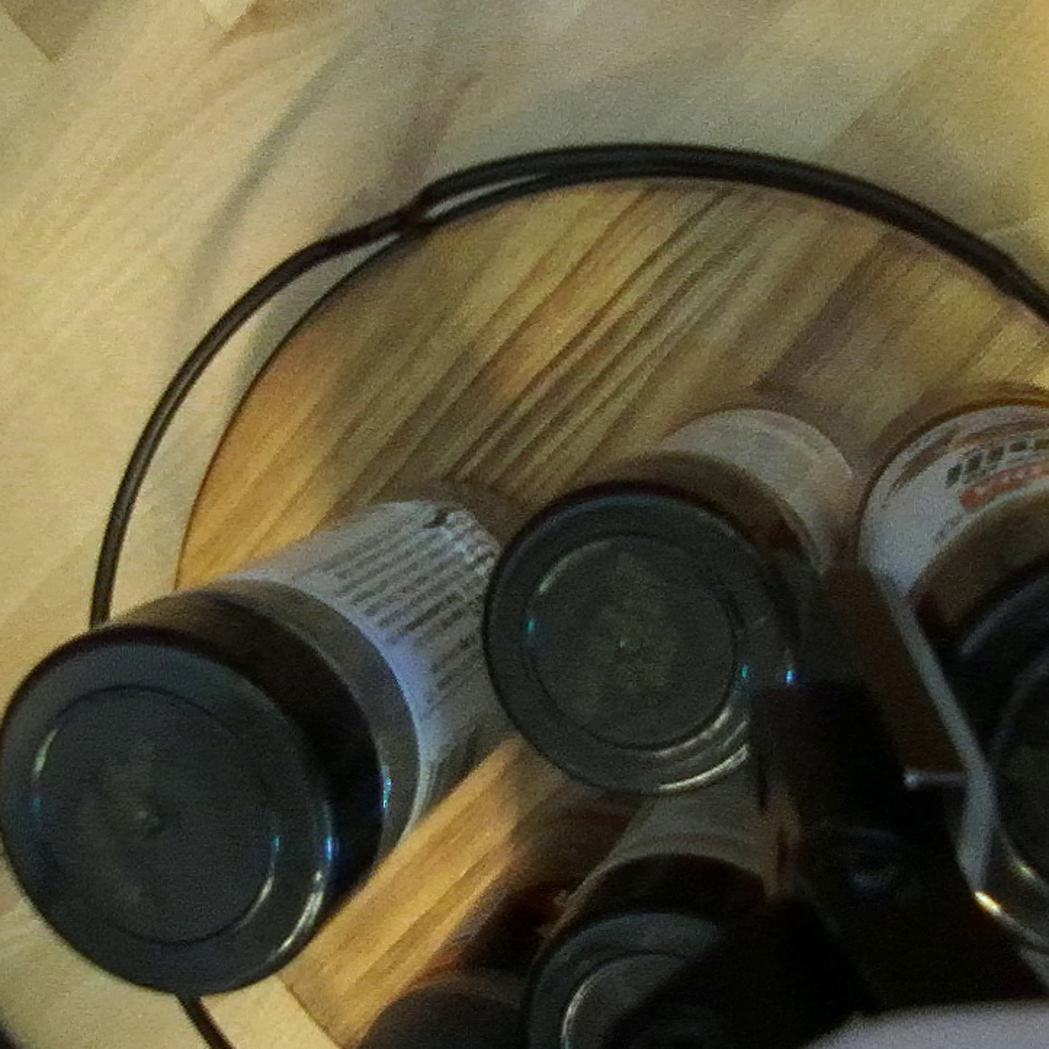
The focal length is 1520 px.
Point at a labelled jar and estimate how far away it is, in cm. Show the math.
Location: (244, 731)
Endpoints: (206, 585), (342, 901)
Apparent size = sqrt((342 - 206)^2 + (901 - 585)^2) = 344 px
Actual size: about 5.0 cm
Distance = focal length * actual size / apparent size = 1520 * 5.0 / 344 = 22.1 cm
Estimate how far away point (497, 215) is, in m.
0.31
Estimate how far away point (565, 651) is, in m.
0.21
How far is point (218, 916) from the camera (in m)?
0.21
